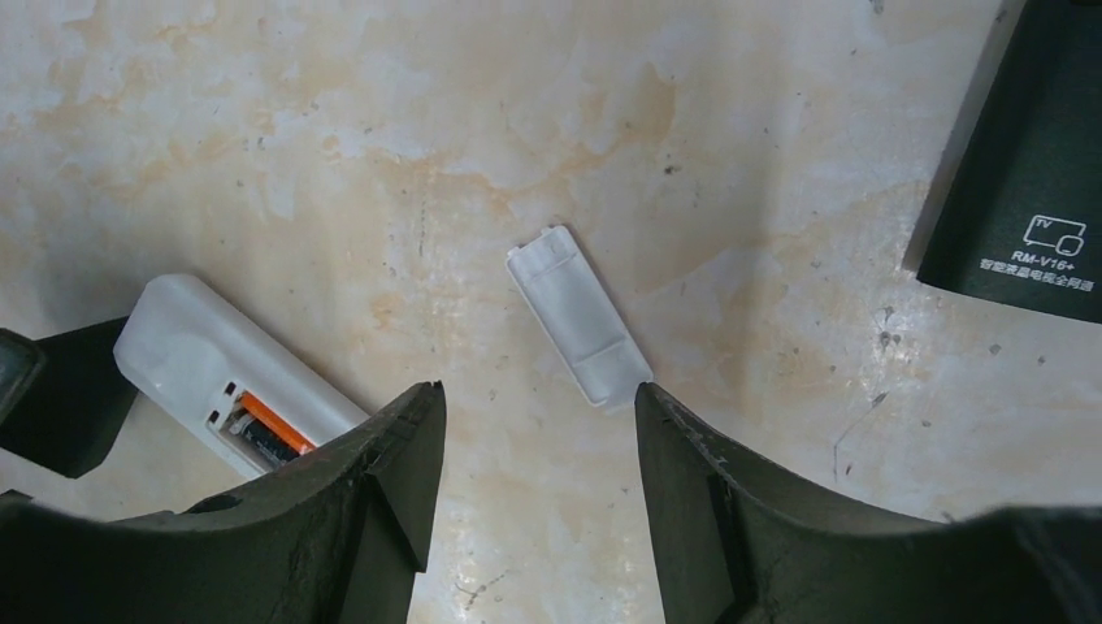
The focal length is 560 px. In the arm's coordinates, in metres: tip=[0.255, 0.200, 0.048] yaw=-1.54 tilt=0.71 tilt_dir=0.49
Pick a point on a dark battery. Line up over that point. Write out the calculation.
Dark battery: pixel (264, 446)
Spot straight below the gripper: (576, 355)
Error right in the picture: about -0.120 m
Error up in the picture: about -0.047 m
Picture right, in the arm's axes = (cos(yaw), sin(yaw)) = (cos(-1.54), sin(-1.54)) = (0.031, -1.000)
Picture up, in the arm's axes = (-sin(yaw), cos(yaw)) = (1.000, 0.031)
Move = error right * picture right + error up * picture up = -0.120 * (0.031, -1.000) + (-0.047) * (1.000, 0.031) = (-0.051, 0.119) m
Goal = tip + move = (0.255, 0.200) + (-0.051, 0.119) = (0.204, 0.319) m
Length of the move = sqrt((-0.051)^2 + 0.119^2) = 0.129 m
Already lined up (within 0.02 m)? 0.129 >= 0.02, so no
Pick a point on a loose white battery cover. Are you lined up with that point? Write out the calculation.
Loose white battery cover: pixel (578, 319)
Spot straight below the gripper: (576, 355)
Error right in the picture: about 0.000 m
Error up in the picture: about 0.012 m
Picture right, in the arm's axes = (cos(yaw), sin(yaw)) = (cos(-1.54), sin(-1.54)) = (0.031, -1.000)
Picture up, in the arm's axes = (-sin(yaw), cos(yaw)) = (1.000, 0.031)
Move = error right * picture right + error up * picture up = 0.000 * (0.031, -1.000) + 0.012 * (1.000, 0.031) = (0.012, 0.000) m
Goal = tip + move = (0.255, 0.200) + (0.012, 0.000) = (0.267, 0.200) m
Length of the move = sqrt(0.012^2 + 0.000^2) = 0.012 m
Lined up (within 0.02 m)? 0.012 < 0.02, so yes
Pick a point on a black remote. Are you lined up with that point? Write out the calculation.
Black remote: pixel (1014, 169)
Spot straight below the gripper: (576, 355)
Error right in the picture: about 0.102 m
Error up in the picture: about 0.059 m
Picture right, in the arm's axes = (cos(yaw), sin(yaw)) = (cos(-1.54), sin(-1.54)) = (0.031, -1.000)
Picture up, in the arm's axes = (-sin(yaw), cos(yaw)) = (1.000, 0.031)
Move = error right * picture right + error up * picture up = 0.102 * (0.031, -1.000) + 0.059 * (1.000, 0.031) = (0.062, -0.100) m
Goal = tip + move = (0.255, 0.200) + (0.062, -0.100) = (0.317, 0.100) m
Length of the move = sqrt(0.062^2 + (-0.100)^2) = 0.118 m
Lined up (within 0.02 m)? 0.118 >= 0.02, so no
